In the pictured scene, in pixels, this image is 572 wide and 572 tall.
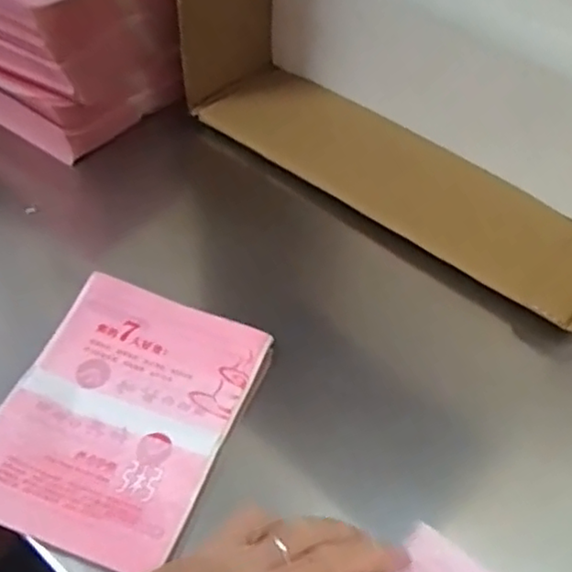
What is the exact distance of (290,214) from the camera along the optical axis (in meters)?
0.567

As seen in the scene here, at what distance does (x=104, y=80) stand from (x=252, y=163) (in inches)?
5.07

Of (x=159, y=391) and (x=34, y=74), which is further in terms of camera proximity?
(x=34, y=74)

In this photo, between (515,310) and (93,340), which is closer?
(93,340)

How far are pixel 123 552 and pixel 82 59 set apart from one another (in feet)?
1.137

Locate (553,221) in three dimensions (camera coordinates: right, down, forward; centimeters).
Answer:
(20.8, -5.0, 50.3)

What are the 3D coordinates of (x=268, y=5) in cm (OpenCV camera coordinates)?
(-1.6, -26.0, 62.3)

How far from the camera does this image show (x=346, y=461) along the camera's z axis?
763mm

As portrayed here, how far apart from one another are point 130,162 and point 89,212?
6.5 cm

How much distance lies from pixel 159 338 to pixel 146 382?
0.109 ft

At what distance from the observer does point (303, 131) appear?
0.567 meters

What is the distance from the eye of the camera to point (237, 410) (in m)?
0.392

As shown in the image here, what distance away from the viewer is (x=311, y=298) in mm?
658

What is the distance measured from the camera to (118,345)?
41.1 centimetres

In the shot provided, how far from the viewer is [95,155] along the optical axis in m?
0.547

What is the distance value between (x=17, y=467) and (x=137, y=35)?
354 millimetres

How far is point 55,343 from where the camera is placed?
0.410 meters

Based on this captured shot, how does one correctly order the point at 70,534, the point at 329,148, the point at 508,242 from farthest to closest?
the point at 329,148 > the point at 508,242 > the point at 70,534

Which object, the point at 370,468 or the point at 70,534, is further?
the point at 370,468

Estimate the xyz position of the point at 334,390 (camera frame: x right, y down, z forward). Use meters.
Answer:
(0.054, 0.118, 0.730)

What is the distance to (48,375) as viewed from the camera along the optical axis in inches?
15.68

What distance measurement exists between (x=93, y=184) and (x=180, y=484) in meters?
0.298

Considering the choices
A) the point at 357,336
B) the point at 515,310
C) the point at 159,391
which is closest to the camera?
the point at 159,391
